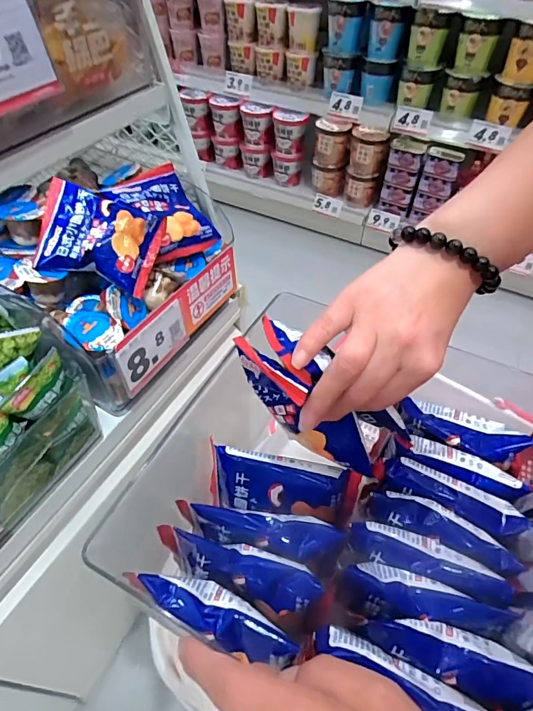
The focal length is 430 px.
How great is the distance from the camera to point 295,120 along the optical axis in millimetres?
1260

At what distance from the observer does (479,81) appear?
1.030m

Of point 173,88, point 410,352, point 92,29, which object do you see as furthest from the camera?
point 173,88

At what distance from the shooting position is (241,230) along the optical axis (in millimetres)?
1384

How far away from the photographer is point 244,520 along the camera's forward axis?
0.288 metres

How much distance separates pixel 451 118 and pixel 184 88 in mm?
789

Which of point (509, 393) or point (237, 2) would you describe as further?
point (509, 393)

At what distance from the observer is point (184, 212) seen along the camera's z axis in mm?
467

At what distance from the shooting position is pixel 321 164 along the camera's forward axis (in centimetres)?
129.6

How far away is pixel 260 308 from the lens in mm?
1342

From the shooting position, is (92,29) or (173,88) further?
(173,88)

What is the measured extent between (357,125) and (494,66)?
0.344 meters

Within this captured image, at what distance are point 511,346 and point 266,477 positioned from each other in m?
1.179

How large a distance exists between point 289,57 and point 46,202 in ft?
3.393

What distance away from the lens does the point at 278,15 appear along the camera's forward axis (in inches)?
44.95

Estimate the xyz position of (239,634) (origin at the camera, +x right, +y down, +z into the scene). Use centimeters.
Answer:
(-1.6, 16.0, 24.9)

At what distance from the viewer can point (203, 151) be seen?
57.70 inches

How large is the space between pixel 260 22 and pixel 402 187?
1.908 ft

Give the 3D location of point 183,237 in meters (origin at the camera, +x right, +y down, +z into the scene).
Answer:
(-0.086, -0.123, 0.451)

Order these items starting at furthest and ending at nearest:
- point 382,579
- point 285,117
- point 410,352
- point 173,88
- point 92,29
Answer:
point 285,117, point 173,88, point 92,29, point 382,579, point 410,352

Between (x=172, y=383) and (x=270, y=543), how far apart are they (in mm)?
288

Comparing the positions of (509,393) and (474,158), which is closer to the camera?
(474,158)

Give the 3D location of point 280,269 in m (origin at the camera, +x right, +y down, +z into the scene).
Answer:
(0.044, -0.278, 1.406)
